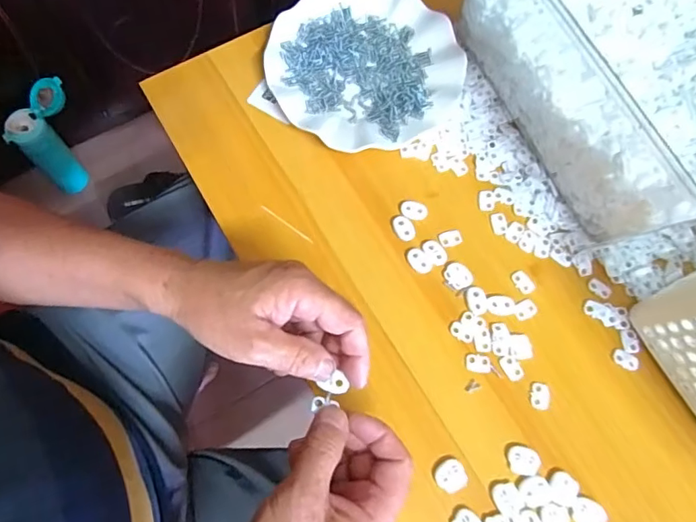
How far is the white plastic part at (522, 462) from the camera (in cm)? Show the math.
Opposite edges: (507, 460), (541, 460)
True size ≈ 2.5 cm
Apparent size = 541 - 507 = 34 px
Focal length ≈ 510 px
Depth = focal length * true size / apparent size = 510 * 2.5 / 34 = 37.5 cm
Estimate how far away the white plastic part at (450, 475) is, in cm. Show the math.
Opposite edges: (441, 460), (459, 490)
True size ≈ 2.6 cm
Apparent size = sqrt((459 - 441)^2 + (490 - 460)^2) = 35 px
Depth = focal length * true size / apparent size = 510 * 2.6 / 35 = 37.9 cm
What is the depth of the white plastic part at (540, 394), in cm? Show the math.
Opposite edges: (539, 381), (539, 410)
True size ≈ 2.3 cm
Apparent size = 410 - 381 = 29 px
Depth = focal length * true size / apparent size = 510 * 2.3 / 29 = 40.4 cm
